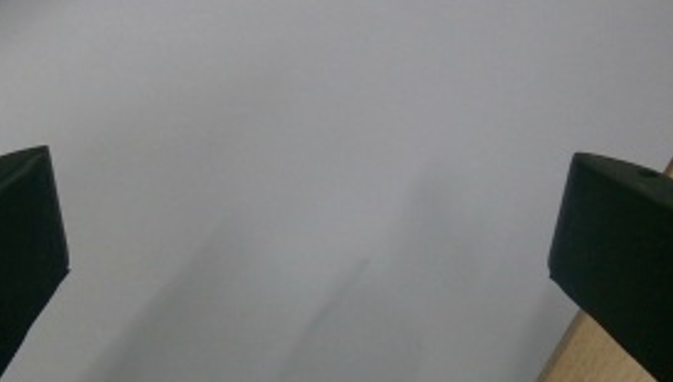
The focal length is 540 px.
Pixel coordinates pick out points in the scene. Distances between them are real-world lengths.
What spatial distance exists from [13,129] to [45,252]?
0.253ft

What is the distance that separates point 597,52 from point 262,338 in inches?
5.32

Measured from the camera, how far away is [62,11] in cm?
16.6

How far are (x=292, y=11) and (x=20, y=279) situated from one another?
0.411ft

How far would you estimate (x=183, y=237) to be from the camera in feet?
0.432

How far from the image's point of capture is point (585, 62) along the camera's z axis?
0.173m

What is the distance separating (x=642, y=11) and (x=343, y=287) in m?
0.139

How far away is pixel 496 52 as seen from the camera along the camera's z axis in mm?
171

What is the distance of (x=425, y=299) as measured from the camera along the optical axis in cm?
13.0

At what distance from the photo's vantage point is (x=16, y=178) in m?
0.075

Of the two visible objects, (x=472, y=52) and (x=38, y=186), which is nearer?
(x=38, y=186)

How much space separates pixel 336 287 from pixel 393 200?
0.028 metres

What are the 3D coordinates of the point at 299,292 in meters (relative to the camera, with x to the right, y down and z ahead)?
(-0.009, 0.024, 0.128)

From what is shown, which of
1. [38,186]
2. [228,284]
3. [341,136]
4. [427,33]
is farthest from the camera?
[427,33]

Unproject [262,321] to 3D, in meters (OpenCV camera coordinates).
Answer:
(-0.017, 0.030, 0.123)

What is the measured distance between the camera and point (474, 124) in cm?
15.7

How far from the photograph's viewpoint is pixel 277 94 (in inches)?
6.15

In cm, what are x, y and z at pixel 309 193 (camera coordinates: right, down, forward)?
(-0.8, 0.1, 14.1)

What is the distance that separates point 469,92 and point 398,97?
2.1 centimetres

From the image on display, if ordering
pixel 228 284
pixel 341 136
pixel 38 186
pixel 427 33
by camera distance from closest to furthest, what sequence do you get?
pixel 38 186, pixel 228 284, pixel 341 136, pixel 427 33

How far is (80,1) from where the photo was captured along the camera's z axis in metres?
0.168

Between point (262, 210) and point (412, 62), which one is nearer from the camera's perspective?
point (262, 210)

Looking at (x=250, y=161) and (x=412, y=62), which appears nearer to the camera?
(x=250, y=161)
